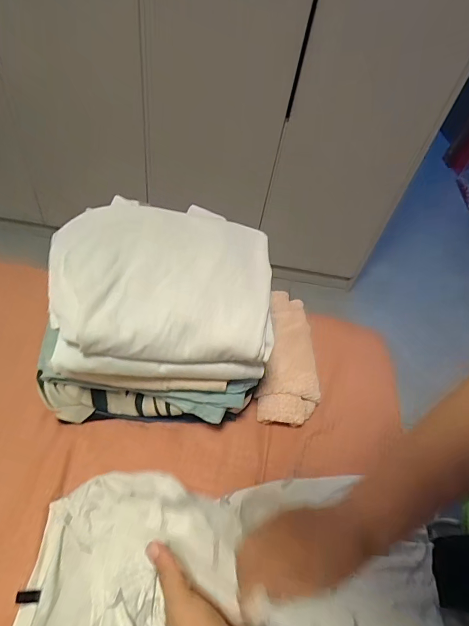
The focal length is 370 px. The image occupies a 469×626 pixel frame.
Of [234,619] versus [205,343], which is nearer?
[234,619]

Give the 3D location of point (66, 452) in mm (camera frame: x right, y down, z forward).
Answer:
(-242, 201, 532)

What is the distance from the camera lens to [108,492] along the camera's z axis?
0.493 metres

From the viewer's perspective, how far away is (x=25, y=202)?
1.537 m

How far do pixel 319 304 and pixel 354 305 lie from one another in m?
0.161

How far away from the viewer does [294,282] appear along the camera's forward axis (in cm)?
164.3

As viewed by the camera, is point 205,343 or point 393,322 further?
point 393,322

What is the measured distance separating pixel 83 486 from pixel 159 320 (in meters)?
0.260

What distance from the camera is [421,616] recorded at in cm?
48.4

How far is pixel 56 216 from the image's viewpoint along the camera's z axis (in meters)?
1.572

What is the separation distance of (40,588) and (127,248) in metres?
0.411

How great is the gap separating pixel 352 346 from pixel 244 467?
34.5 cm

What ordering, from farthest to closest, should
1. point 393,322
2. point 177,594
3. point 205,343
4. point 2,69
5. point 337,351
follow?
point 393,322 > point 2,69 > point 337,351 > point 205,343 > point 177,594

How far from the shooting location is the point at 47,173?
1.410 metres

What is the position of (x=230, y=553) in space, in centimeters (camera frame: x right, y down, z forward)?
(-0.4, 25.7, 39.6)

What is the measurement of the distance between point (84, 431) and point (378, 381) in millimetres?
561

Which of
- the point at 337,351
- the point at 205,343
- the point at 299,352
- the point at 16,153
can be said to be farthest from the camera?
the point at 16,153

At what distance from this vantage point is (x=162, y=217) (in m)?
0.495

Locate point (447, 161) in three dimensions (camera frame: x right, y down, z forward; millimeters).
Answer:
(1370, -971, 2373)

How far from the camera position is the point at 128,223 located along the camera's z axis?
18.69 inches

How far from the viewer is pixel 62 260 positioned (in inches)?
17.69

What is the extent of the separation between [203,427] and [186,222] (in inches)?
12.43

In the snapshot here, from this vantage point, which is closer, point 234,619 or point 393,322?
point 234,619
